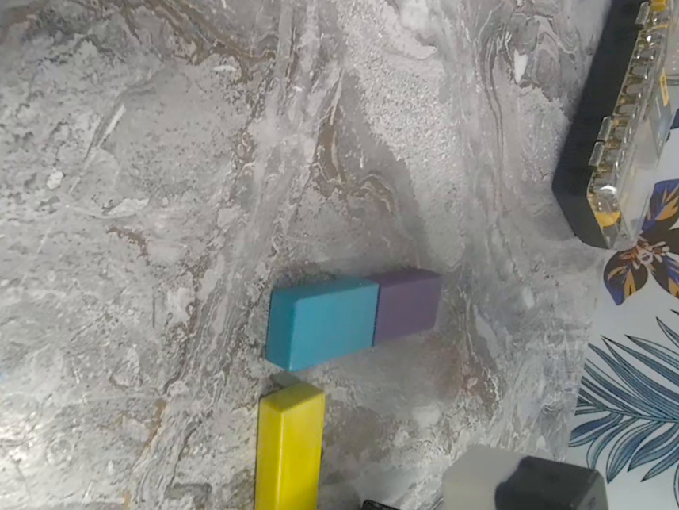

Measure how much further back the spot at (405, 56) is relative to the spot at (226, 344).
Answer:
0.064 metres
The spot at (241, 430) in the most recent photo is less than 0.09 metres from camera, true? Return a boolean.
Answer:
false
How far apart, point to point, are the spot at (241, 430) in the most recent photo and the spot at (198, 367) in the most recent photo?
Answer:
0.041 metres
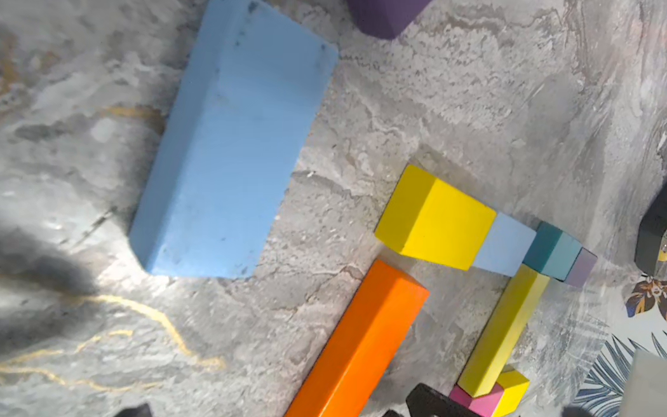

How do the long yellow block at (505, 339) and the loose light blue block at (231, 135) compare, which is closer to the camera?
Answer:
the loose light blue block
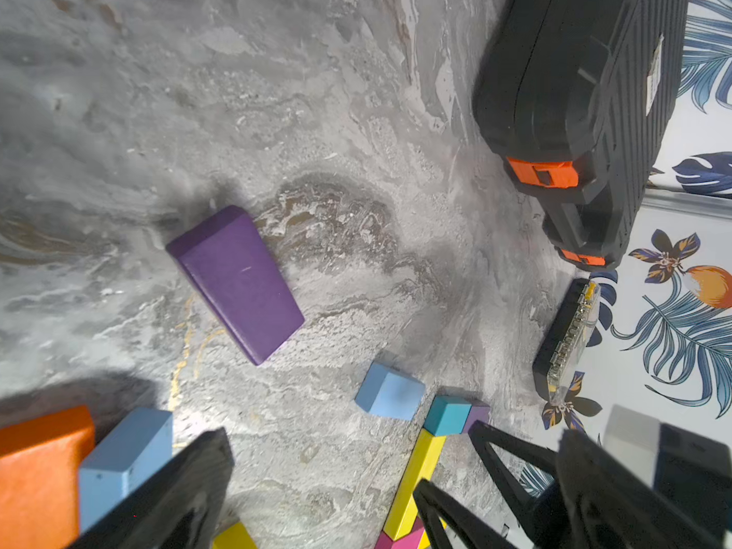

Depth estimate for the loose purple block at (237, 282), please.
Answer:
0.142 metres
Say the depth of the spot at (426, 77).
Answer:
0.202 metres
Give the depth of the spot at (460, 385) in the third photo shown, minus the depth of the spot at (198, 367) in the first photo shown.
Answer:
0.167 metres
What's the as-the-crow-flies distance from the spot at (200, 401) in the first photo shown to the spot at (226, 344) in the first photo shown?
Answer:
0.023 metres
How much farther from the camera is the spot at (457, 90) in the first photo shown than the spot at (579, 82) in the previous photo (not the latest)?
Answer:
0.088 metres
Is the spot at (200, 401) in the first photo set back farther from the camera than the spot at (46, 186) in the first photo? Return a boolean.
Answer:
true
